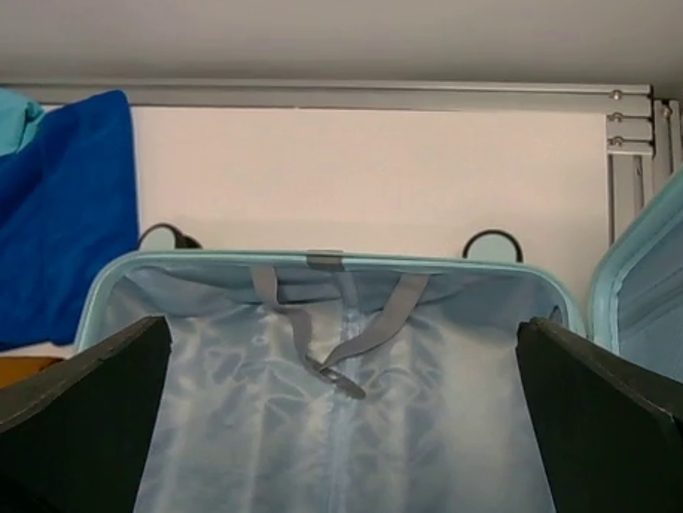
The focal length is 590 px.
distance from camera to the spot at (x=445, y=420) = 53.2 cm
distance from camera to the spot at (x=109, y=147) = 70.5 cm
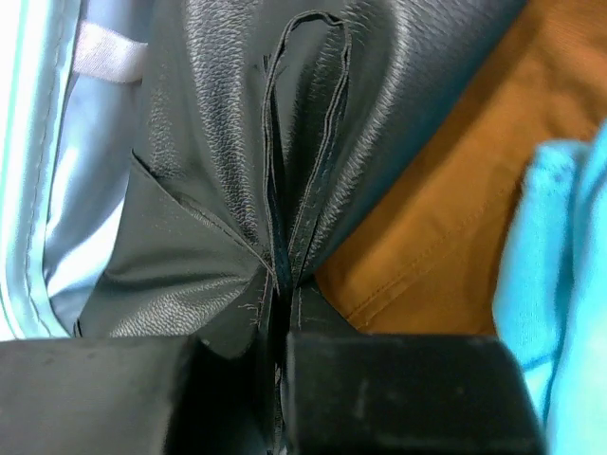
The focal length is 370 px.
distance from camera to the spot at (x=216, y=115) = 11.9 cm
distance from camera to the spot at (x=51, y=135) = 17.6 cm
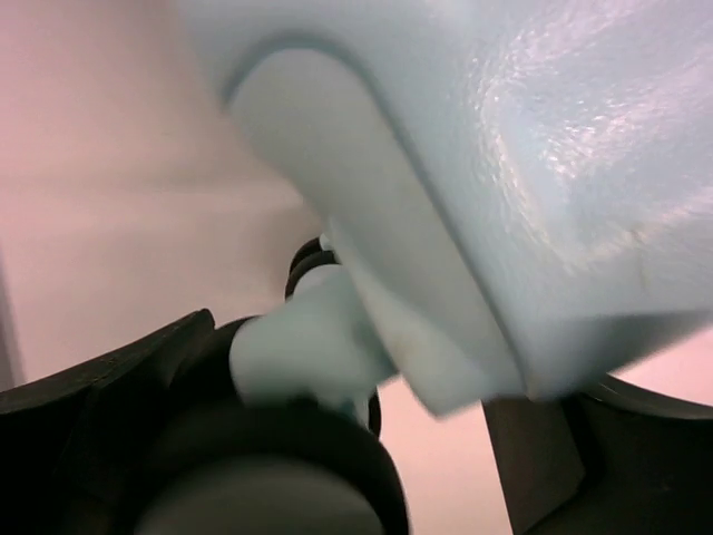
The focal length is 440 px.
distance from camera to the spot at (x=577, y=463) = 7.8 cm
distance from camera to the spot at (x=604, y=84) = 6.2 cm
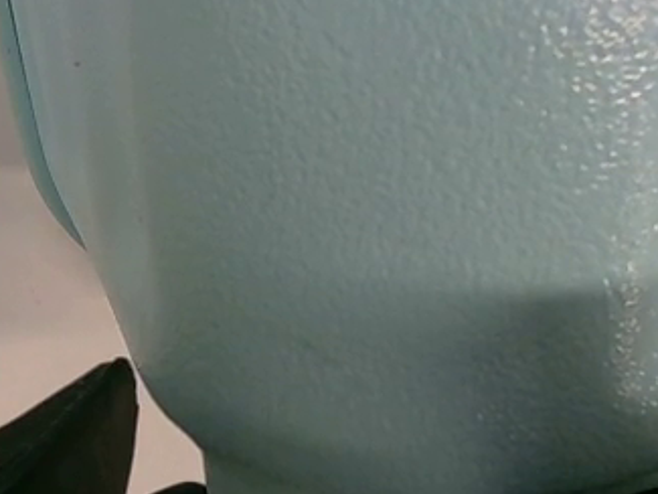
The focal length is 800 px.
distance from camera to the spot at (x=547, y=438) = 7.5 cm
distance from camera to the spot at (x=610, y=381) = 7.2 cm
